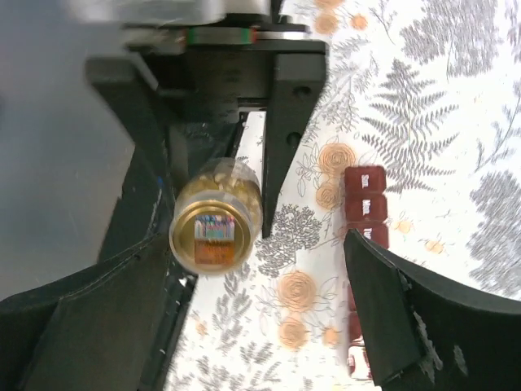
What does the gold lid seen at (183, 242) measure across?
38 mm
